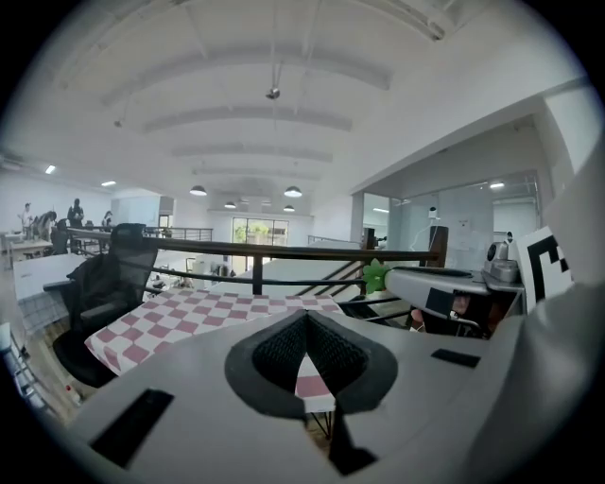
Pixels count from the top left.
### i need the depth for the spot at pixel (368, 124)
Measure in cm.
Maybe 223.8 cm.

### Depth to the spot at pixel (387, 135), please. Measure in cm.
Maybe 176.8 cm.

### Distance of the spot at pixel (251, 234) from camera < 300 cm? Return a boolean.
false

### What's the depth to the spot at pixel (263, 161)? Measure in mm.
The camera is 4316 mm from the spot at pixel (263, 161).

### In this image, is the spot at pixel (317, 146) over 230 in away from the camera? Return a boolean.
false

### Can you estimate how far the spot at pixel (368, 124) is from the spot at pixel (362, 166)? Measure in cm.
approx 89.9 cm

